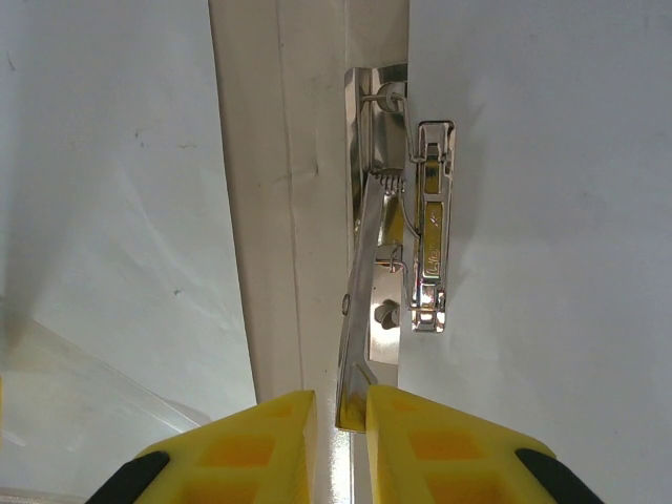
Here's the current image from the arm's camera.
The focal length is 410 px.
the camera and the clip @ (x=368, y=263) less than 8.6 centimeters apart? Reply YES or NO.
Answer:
NO
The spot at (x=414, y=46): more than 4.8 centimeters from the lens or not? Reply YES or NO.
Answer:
YES
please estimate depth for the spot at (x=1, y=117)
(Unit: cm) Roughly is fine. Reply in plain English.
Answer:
14 centimeters, roughly.
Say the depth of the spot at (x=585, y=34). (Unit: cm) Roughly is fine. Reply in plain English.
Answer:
The camera is 11 centimeters from the spot at (x=585, y=34).
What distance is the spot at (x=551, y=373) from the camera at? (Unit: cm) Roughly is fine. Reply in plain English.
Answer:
15 centimeters, roughly.
